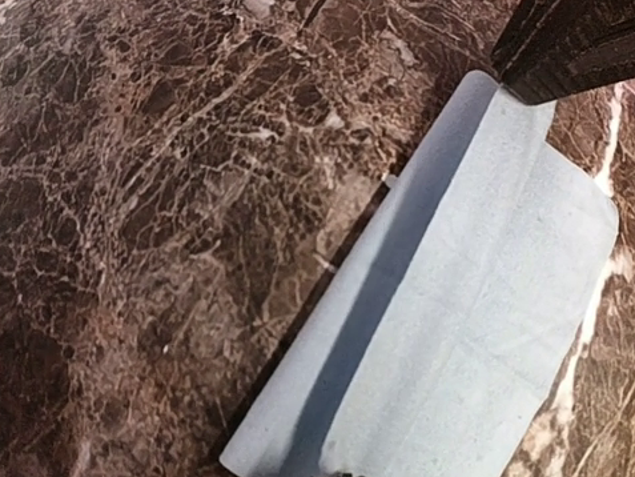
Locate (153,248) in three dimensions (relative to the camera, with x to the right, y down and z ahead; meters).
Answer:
(-0.044, 0.002, 0.117)

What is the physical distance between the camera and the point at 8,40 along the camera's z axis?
12.7 cm

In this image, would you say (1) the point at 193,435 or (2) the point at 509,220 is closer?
(1) the point at 193,435

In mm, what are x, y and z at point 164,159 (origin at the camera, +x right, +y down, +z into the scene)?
(-43, -22, 123)

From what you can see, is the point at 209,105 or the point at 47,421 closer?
the point at 47,421

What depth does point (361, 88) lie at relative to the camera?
136 mm

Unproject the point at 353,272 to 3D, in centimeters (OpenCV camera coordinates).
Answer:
(0.9, 0.9, 12.0)

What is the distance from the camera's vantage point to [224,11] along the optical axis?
138 mm

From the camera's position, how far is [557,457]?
4.53 inches

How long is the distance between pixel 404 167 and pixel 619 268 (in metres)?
0.084

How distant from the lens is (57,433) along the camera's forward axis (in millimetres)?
102

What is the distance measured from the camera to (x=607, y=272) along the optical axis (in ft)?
0.431

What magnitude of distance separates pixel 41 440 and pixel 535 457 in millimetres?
141

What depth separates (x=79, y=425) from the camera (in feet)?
0.338

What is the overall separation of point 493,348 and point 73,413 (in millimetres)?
117

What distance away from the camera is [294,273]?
4.71 inches

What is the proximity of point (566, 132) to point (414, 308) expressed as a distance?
87 mm

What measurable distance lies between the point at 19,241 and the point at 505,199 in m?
0.144

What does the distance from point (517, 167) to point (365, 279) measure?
0.061 m

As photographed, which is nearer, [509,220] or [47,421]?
[47,421]

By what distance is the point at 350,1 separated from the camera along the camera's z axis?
0.144 metres
